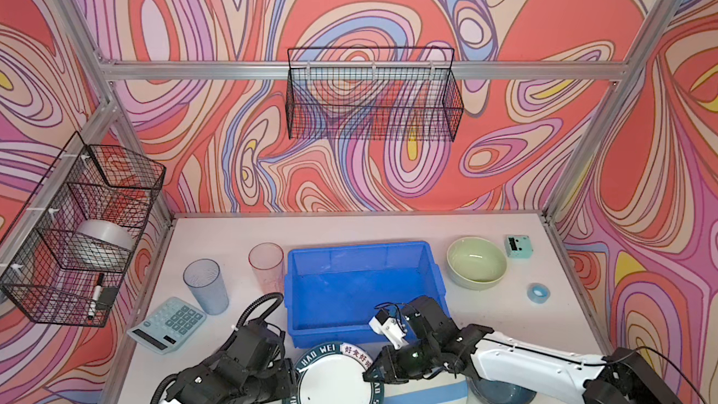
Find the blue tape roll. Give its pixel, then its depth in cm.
(535, 298), 104.3 cm
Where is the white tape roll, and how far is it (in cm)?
(96, 243), 70.8 cm
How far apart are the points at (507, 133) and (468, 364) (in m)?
0.72
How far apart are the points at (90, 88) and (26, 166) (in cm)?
29.6
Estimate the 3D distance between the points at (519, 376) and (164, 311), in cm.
81.1
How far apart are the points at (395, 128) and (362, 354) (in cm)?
60.9
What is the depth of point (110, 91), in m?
0.94
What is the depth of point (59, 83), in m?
0.81
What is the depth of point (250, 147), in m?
1.11
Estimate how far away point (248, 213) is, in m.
1.27
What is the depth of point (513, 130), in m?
1.09
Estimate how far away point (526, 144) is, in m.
1.12
